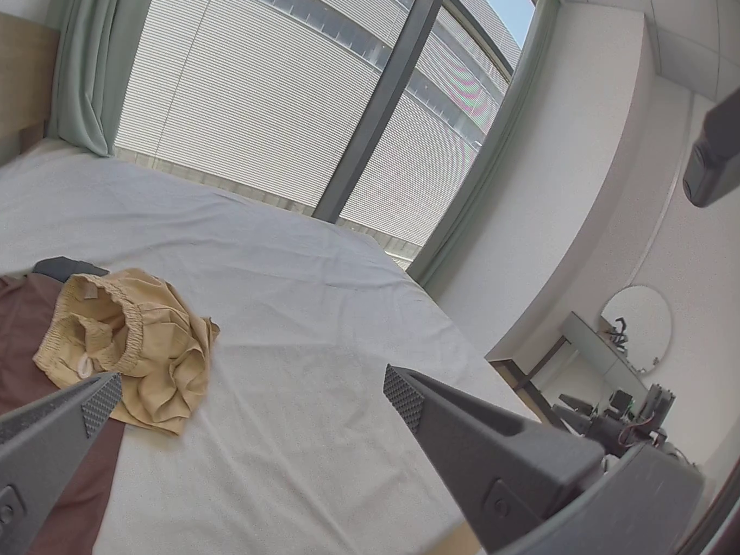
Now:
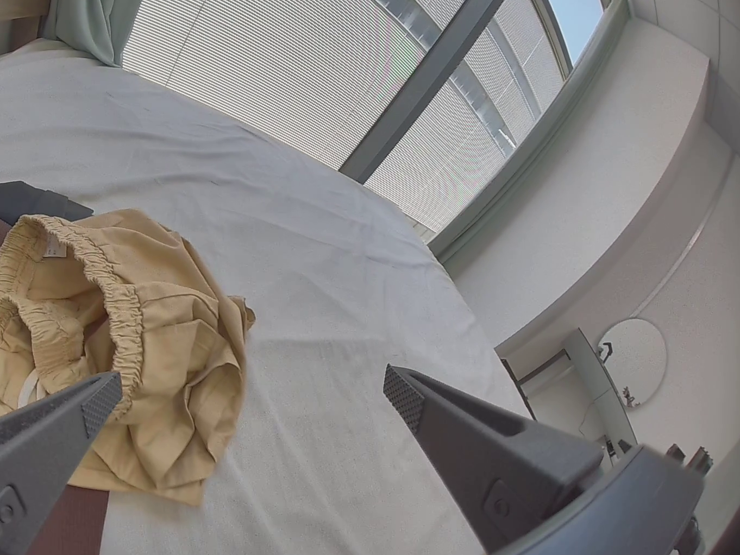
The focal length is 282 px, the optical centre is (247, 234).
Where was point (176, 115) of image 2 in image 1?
[161, 193]
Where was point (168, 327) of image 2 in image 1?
[155, 323]
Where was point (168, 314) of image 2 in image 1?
[155, 317]
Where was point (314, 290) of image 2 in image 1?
[272, 312]
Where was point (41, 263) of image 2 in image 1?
[82, 302]
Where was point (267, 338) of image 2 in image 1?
[230, 344]
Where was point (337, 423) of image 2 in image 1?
[287, 399]
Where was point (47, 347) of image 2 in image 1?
[94, 338]
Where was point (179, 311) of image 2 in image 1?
[161, 315]
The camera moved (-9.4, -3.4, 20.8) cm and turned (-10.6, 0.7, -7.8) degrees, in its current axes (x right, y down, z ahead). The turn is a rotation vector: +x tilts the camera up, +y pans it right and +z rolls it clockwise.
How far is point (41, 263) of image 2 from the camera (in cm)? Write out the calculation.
Match in image 1: (82, 302)
Lens distortion: too large to triangulate
Depth: about 24.8 cm
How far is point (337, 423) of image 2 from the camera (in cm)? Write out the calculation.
Match in image 1: (287, 399)
Lens distortion: too large to triangulate
Depth: about 33.9 cm
